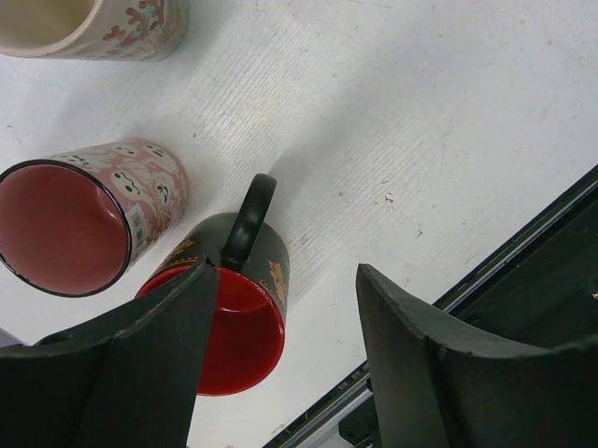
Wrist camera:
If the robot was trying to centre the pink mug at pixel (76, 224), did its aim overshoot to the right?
yes
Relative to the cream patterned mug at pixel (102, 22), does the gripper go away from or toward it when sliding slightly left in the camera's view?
toward
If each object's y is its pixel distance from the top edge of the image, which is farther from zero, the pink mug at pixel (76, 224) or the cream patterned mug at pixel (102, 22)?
the pink mug
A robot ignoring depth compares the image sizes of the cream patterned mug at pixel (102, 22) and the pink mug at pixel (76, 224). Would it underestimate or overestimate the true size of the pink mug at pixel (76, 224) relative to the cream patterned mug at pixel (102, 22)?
underestimate
